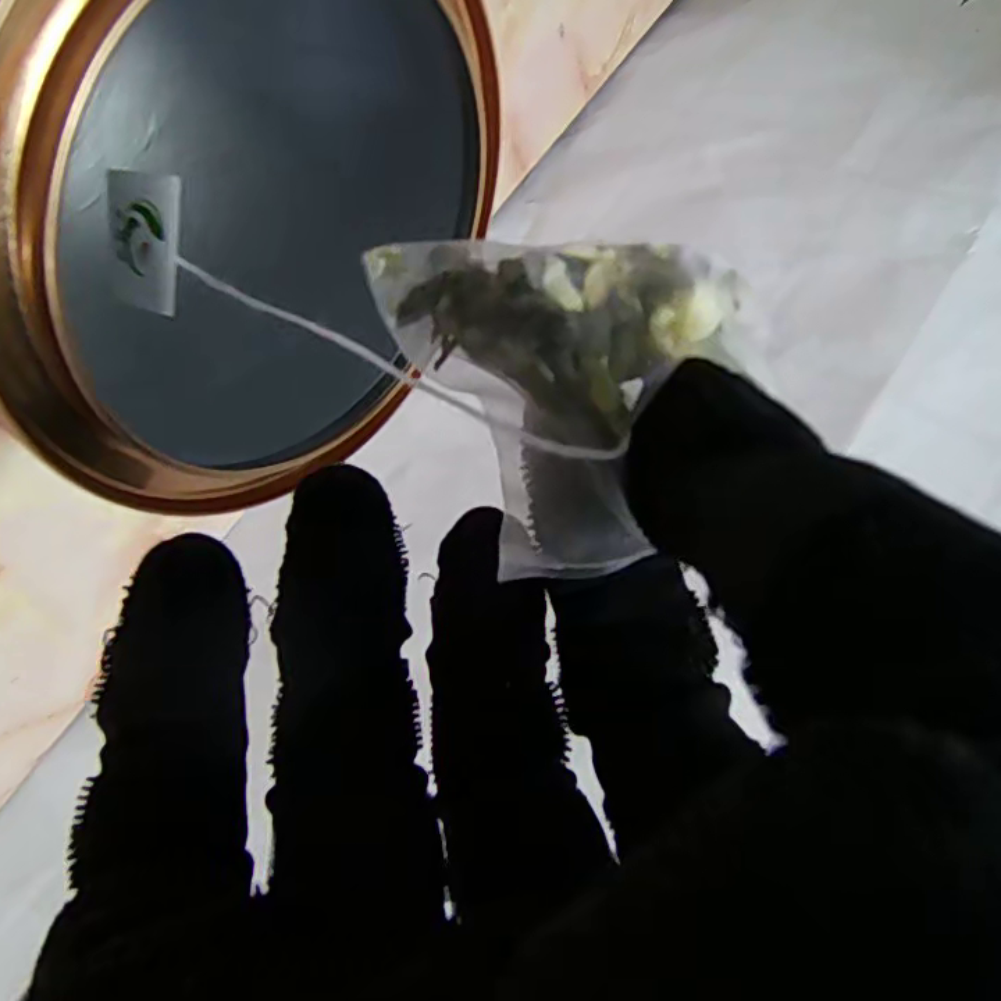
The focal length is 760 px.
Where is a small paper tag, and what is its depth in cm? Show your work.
Position in the image: (143, 192)
Endpoints: (143, 173), (143, 309)
Size in pixels = 309 - 173 = 136 px
True size ≈ 1.6 cm
Distance = focal length * true size / size in pixels = 760 * 1.6 / 136 = 8.9 cm
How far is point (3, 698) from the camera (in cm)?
32.9
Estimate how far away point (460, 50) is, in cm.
12.4
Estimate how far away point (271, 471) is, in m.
0.131
